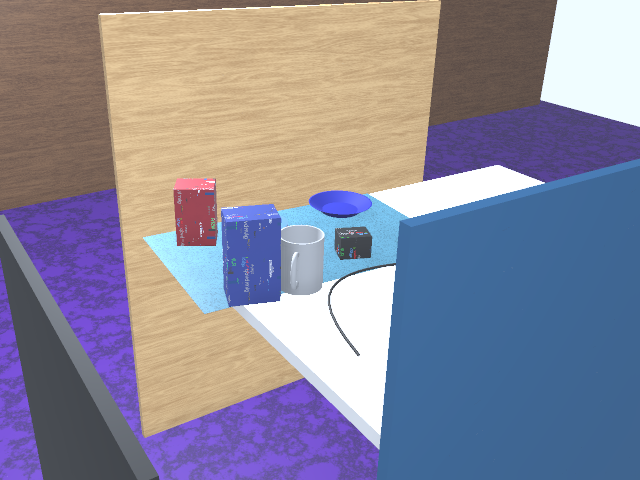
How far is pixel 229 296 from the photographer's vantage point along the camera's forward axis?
1188mm

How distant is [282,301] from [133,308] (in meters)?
0.759

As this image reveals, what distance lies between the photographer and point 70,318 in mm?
2610

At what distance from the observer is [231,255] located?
1.155 metres

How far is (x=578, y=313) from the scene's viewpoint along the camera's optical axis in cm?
102.7

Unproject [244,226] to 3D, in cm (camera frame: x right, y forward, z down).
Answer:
(-12.8, 113.8, -2.3)

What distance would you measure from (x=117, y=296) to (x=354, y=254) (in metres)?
1.675

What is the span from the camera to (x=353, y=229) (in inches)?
55.06

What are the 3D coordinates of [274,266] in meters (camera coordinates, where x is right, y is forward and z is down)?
(-0.081, 1.187, 0.047)

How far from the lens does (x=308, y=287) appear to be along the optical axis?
1238mm

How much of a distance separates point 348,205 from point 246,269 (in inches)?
20.51

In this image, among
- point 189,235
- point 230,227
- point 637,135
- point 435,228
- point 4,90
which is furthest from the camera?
point 637,135

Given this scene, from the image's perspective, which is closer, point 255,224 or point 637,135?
point 255,224

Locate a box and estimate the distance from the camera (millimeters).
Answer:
[353, 243], 1368 millimeters

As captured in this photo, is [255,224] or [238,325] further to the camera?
[238,325]

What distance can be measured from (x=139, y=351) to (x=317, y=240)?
2.840 feet

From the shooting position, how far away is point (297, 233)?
127.8 centimetres

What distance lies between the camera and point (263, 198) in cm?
193.9
